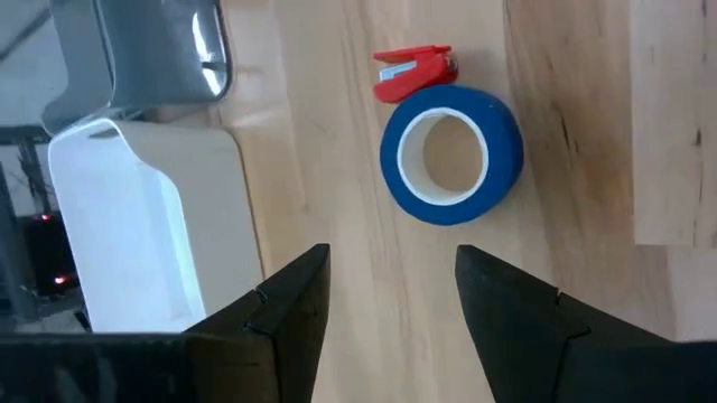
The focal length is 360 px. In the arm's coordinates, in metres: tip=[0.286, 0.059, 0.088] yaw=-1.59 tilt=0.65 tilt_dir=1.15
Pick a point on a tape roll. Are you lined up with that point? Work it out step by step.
Tape roll: pixel (444, 207)
Where the gripper would land if lowered vertically: (484, 227)
Offset right in the picture ≈ -0.010 m
Offset up in the picture ≈ 0.012 m
Picture right, in the arm's axes = (cos(yaw), sin(yaw)) = (cos(-1.59), sin(-1.59)) = (-0.019, -1.000)
Picture up, in the arm's axes = (-sin(yaw), cos(yaw)) = (1.000, -0.019)
Move = offset right × picture right + offset up × picture up = -0.010 × (-0.019, -1.000) + 0.012 × (1.000, -0.019) = (0.012, 0.010) m
Target = tip + move = (0.286, 0.059) + (0.012, 0.010) = (0.298, 0.069) m
Length of the move = √(0.012² + 0.010²) = 0.016 m
Lined up (within 0.02 m)? 0.016 < 0.02, so yes
